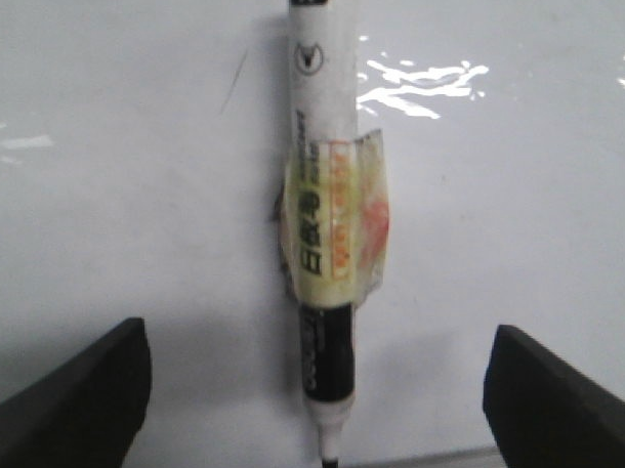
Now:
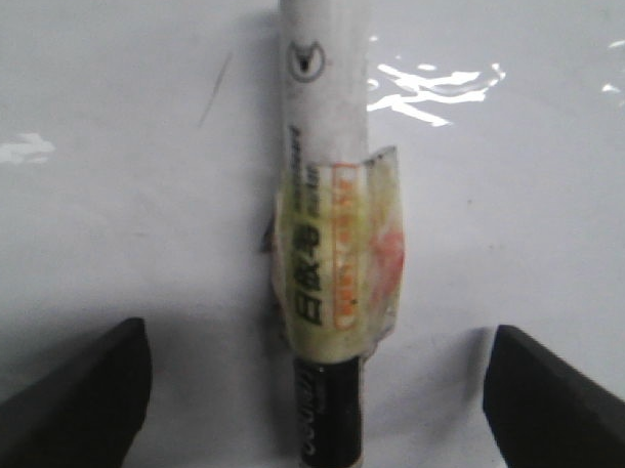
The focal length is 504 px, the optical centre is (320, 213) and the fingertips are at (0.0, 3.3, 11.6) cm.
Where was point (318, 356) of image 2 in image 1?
[319, 302]
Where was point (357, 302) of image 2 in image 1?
[349, 256]
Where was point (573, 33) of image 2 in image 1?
[526, 34]
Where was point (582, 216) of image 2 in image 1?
[538, 190]
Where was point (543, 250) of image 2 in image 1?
[506, 219]
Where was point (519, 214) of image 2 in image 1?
[485, 189]
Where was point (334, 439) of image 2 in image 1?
[332, 373]
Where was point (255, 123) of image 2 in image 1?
[267, 110]
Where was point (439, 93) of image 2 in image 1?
[417, 86]
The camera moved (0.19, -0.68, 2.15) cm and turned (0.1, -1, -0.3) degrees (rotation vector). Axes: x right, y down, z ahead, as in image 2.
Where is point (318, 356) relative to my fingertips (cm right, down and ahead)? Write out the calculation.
Same point in image 1: (319, 302)
Lens distortion: small
With the camera's turn undone = (319, 302) rotated by (-0.1, 1, 0.3) degrees = (327, 303)
Disparity in y = 303 - 356 = -53 px
Pixels from centre = 303 - 213 = 90 px
Depth = (focal length * move down - pixels from centre * move ahead) / disparity = (504 * (-0.68) - 90 * 2.15) / (-53) = (-342.72 - 193.5) / (-53) = -536.22 / (-53) = 10.1 cm
Right of the camera = (x - centre x) * depth / focal length = (318 - 320) * 10.1 / 504 = 0.0 cm
Down from the camera = (y - centre y) * depth / focal length = (356 - 213) * 10.1 / 504 = 2.9 cm
Offset = (right, down, depth) - fingertips = (0.0, 2.9, 10.1) - (0.0, 3.3, 11.6) = (0.0, -0.4, -1.5) cm
Between the fingers? yes
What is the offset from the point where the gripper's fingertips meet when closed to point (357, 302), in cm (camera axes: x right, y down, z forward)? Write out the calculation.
Same point in image 1: (349, 256)
Lens distortion: small
With the camera's turn undone = (349, 256) rotated by (-0.1, 1, 0.3) degrees = (358, 257)
Disparity in y = 257 - 302 = -45 px
Pixels from centre = 257 - 213 = 44 px
Depth = (focal length * move down - pixels from centre * move ahead) / disparity = (504 * (-0.68) - 44 * 2.15) / (-45) = (-342.72 - 94.6) / (-45) = -437.32 / (-45) = 9.7 cm
Right of the camera = (x - centre x) * depth / focal length = (357 - 320) * 9.7 / 504 = 0.7 cm
Down from the camera = (y - centre y) * depth / focal length = (302 - 213) * 9.7 / 504 = 1.7 cm
Offset = (right, down, depth) - fingertips = (0.7, 1.7, 9.7) - (0.0, 3.3, 11.6) = (0.7, -1.6, -1.9) cm
Between the fingers? no
